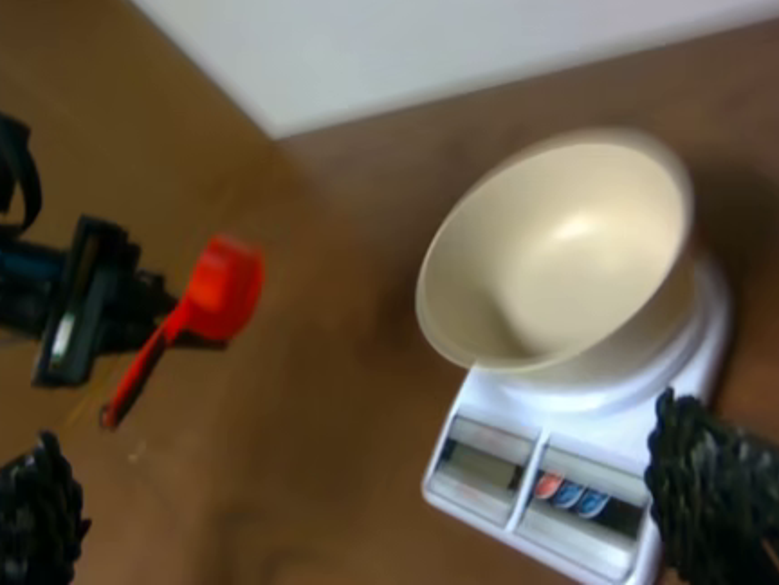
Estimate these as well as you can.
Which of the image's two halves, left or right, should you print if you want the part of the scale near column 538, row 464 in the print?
right

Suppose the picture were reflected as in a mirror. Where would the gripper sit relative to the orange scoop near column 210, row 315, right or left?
left

